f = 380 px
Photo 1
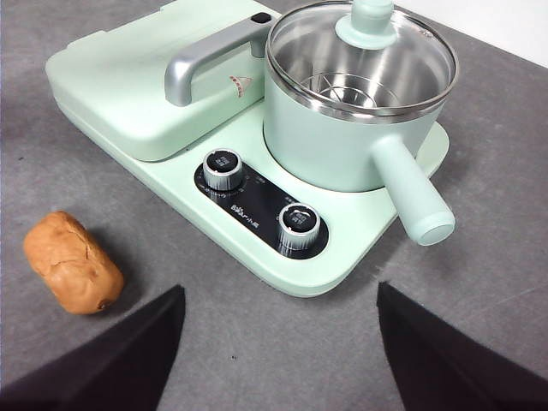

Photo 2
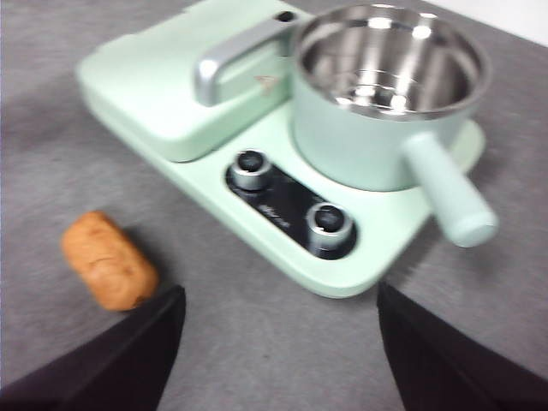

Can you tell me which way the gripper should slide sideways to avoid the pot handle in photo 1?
Left.
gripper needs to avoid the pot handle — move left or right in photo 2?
Left.
